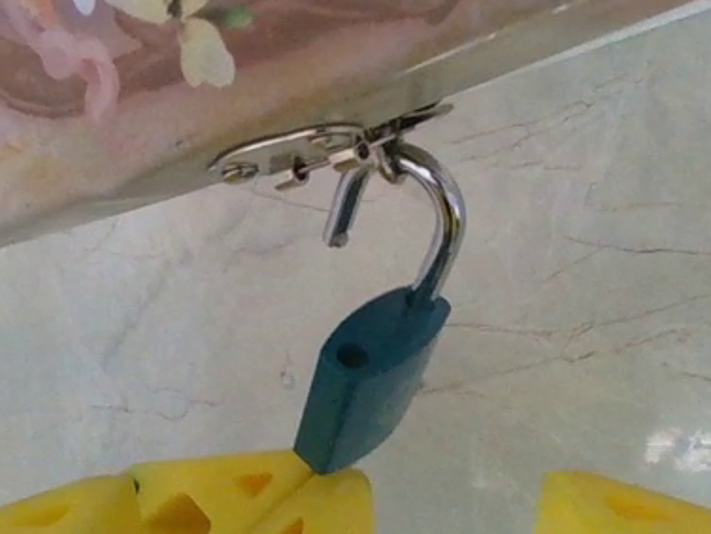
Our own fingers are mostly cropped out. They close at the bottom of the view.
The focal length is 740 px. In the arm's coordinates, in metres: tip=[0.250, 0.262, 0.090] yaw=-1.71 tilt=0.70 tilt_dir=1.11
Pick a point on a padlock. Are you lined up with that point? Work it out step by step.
Padlock: pixel (372, 363)
Where the gripper would land if it went straight down: (575, 323)
Gap right in the image ≈ -0.006 m
Gap up in the image ≈ 0.013 m, after correcting for the viewing angle (in raw pixels, the point is below the landing spot)
Image right, in the arm's axes = (cos(yaw), sin(yaw)) = (cos(-1.71), sin(-1.71)) = (-0.139, -0.990)
Image up, in the arm's axes = (-sin(yaw), cos(yaw)) = (0.990, -0.139)
Move = gap right × image right + gap up × image up = -0.006 × (-0.139, -0.990) + 0.013 × (0.990, -0.139) = (0.014, 0.004) m
Target = tip + move = (0.250, 0.262) + (0.014, 0.004) = (0.264, 0.266) m
Distance to move = √(0.014² + 0.004²) = 0.015 m
Lined up (within 0.02 m)? 0.015 < 0.02, so yes
